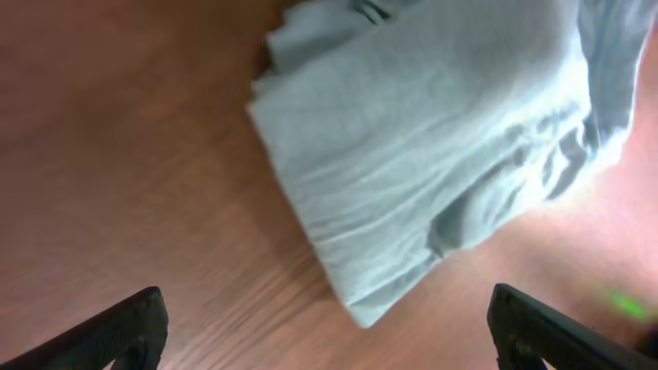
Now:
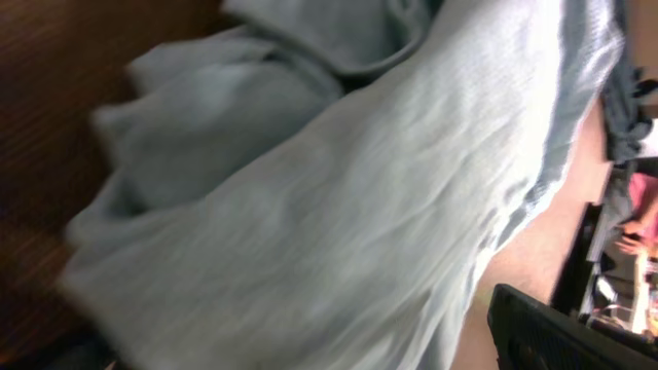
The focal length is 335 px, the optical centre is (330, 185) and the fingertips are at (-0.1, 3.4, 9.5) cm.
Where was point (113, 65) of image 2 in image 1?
[273, 12]
